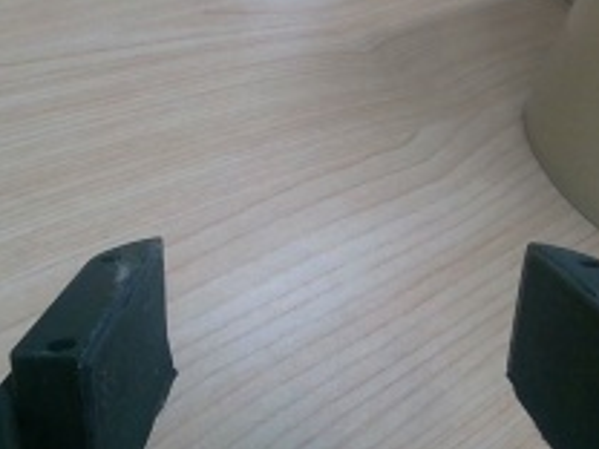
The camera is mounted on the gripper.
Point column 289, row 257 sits 18 centimetres from the camera.
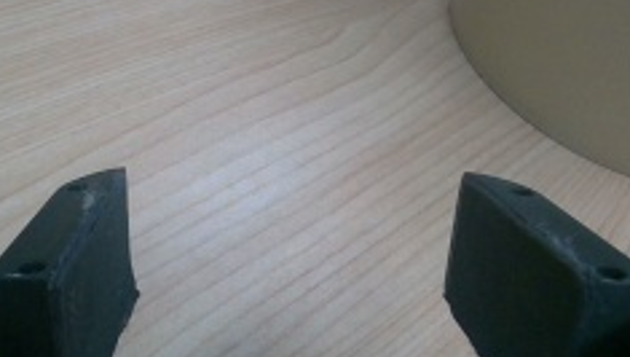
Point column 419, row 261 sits 16 centimetres from the camera.
